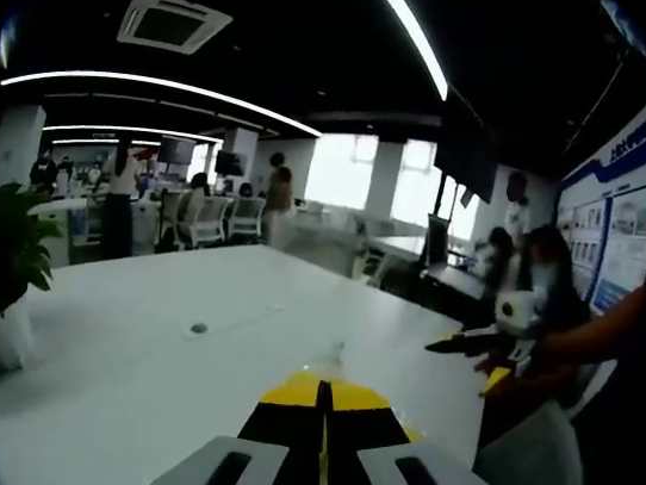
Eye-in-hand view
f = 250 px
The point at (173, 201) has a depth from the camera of 104 in.
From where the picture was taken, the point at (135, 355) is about 13 in away.
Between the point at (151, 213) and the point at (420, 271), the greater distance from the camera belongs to the point at (151, 213).
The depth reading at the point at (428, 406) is 14 in.
